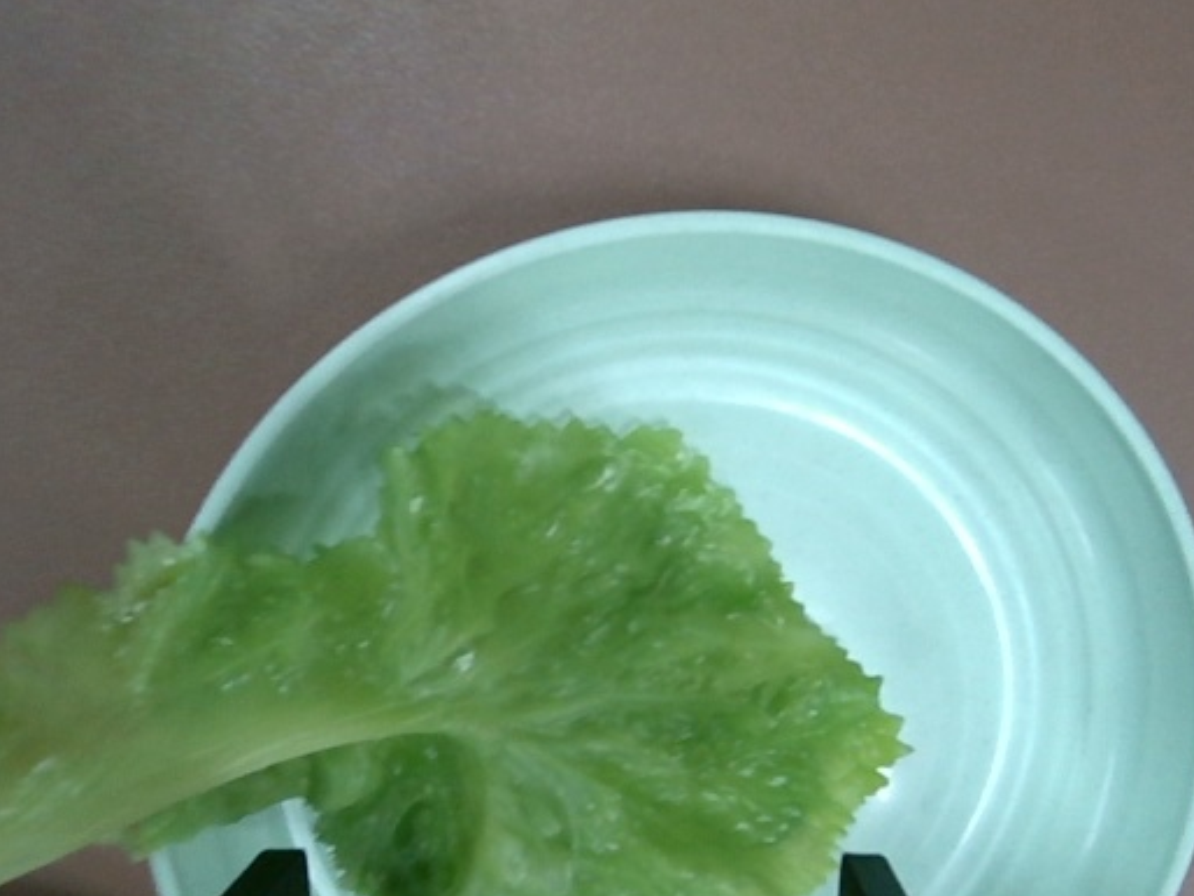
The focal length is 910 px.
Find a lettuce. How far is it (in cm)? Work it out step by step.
Pixel: (534, 741)
Edges: (36, 614), (846, 827)
Apparent size = √((846 − 36)² + (827 − 614)²) = 838 px
True size ≈ 13.1 cm
Distance = focal length × true size / apparent size = 910 × 13.1 / 838 = 14.2 cm
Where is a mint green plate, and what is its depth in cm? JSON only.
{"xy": [1020, 531], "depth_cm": 17.6}
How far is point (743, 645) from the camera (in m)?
0.146
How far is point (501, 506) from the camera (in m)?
0.143
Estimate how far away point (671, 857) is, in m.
0.145
